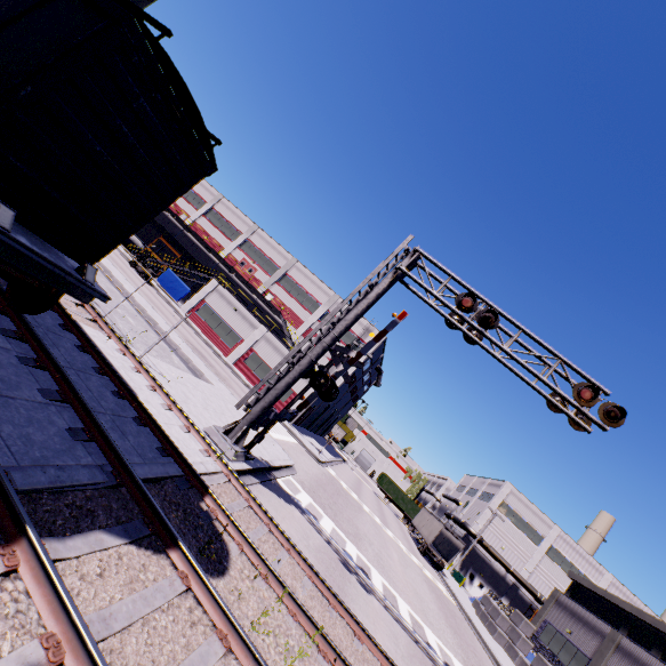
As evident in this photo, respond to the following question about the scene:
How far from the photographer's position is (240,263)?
50396mm

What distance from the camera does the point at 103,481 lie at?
520cm

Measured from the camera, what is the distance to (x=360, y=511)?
90.6 feet

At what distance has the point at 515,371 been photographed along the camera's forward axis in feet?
37.9

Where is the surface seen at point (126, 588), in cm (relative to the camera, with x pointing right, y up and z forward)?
(-229, -283, 417)

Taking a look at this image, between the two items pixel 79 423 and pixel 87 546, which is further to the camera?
pixel 79 423

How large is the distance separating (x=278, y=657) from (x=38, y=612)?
3721 mm

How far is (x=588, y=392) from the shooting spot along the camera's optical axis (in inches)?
397

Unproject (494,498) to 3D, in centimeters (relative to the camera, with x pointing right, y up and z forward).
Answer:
(2349, -2398, 5292)

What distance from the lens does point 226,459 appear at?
1051 cm

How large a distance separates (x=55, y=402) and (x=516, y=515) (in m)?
60.9

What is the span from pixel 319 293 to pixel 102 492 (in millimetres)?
43593

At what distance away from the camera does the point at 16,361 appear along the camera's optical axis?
233 inches

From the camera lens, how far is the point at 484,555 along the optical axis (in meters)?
50.6

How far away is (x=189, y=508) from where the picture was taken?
6738mm

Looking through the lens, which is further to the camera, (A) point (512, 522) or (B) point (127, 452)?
(A) point (512, 522)

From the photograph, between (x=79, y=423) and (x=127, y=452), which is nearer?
(x=79, y=423)

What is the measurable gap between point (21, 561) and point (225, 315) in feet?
122

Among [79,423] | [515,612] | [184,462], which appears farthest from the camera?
[515,612]

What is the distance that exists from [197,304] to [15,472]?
124 feet

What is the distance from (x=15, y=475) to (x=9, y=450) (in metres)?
0.43

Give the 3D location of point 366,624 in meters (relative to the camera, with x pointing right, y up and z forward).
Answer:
(0.89, -7.70, 9.78)

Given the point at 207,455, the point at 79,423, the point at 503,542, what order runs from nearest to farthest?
the point at 79,423 < the point at 207,455 < the point at 503,542
